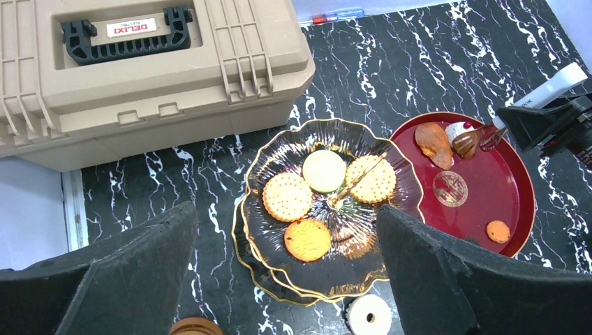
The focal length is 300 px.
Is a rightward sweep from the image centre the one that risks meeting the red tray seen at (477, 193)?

yes

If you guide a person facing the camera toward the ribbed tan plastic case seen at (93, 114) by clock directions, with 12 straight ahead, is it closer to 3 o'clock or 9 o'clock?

3 o'clock

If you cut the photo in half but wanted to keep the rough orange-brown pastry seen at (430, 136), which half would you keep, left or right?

right

